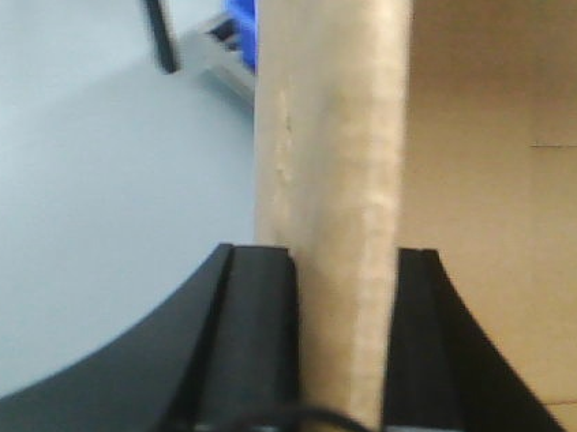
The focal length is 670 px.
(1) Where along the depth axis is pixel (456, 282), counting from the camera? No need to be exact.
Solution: roughly 14in
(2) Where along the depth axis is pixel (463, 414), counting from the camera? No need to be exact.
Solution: roughly 3in
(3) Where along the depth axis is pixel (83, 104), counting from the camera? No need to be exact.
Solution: roughly 55in
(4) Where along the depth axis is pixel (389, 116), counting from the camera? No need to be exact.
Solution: roughly 3in
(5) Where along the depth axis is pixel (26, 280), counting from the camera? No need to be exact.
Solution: roughly 48in
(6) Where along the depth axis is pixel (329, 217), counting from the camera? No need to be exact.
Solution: roughly 4in
